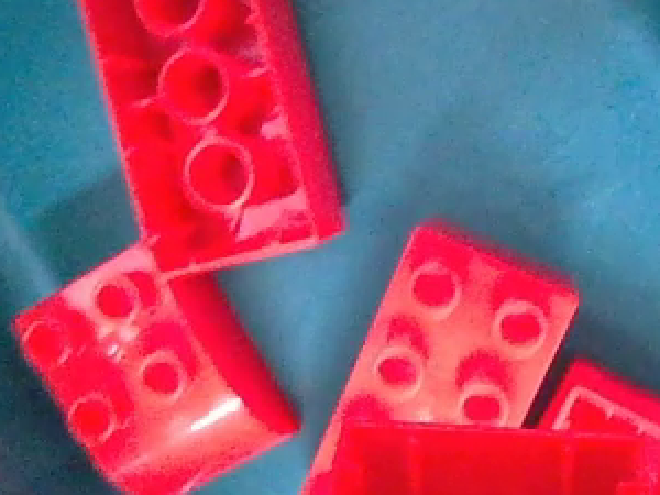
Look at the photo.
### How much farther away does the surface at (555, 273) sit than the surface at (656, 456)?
2.3cm.

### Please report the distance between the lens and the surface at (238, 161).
16.2cm.

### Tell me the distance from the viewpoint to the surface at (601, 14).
15.6cm.

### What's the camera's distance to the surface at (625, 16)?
15.4cm.

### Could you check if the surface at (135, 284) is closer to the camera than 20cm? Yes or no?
Yes.

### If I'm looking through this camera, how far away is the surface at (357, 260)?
17.5cm.

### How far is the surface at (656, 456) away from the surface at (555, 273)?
4.0cm.

